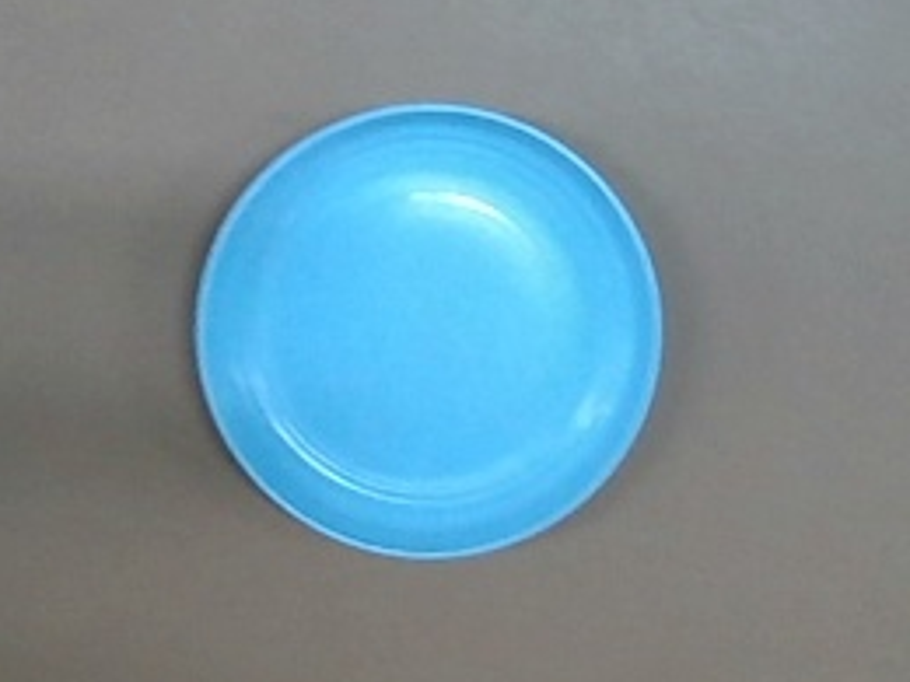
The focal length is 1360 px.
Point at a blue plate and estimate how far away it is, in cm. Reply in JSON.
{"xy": [425, 306], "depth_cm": 59.6}
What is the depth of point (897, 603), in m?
0.627
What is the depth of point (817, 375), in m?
0.607
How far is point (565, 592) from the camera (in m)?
0.625
